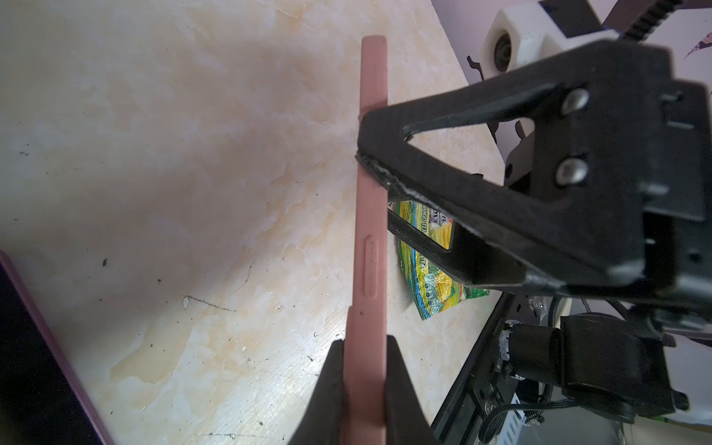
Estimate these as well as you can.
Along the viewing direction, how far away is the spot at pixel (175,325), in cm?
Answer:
Approximately 16.6 centimetres.
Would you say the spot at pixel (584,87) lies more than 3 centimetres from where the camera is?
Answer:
yep
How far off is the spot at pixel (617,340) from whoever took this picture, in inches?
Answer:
The camera is 9.8 inches from the spot at pixel (617,340).
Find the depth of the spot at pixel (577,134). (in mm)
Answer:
I'd estimate 69 millimetres.
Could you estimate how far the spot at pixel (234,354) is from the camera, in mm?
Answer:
It's roughly 180 millimetres from the lens.
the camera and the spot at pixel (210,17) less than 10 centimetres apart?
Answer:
nope
